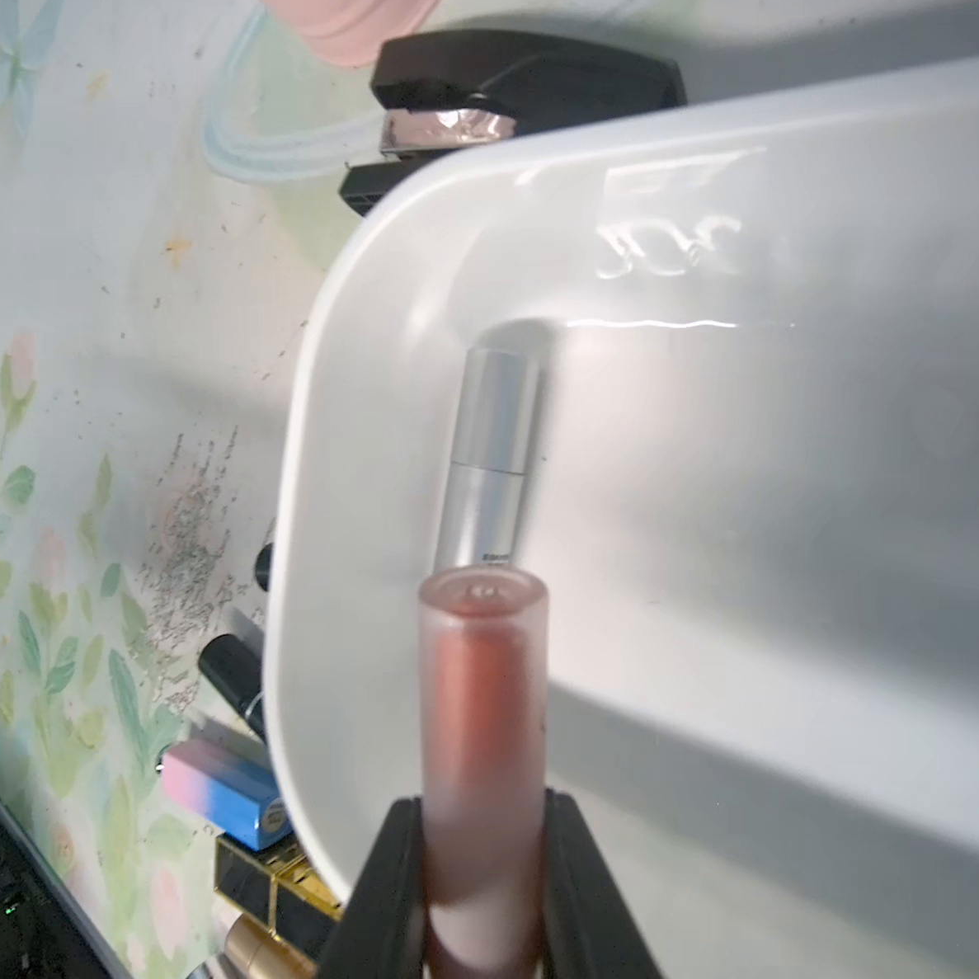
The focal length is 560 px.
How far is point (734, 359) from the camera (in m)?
0.15
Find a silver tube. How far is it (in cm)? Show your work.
Pixel: (494, 451)
Edges: (451, 457), (527, 469)
Size in pixels = √((527 − 451)² + (469 − 457)²) = 77 px
True size ≈ 2.3 cm
Distance from the camera = focal length × true size ÷ size in pixels = 560 × 2.3 ÷ 77 = 16.7 cm
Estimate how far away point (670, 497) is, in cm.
15.8
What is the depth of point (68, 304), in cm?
35.4
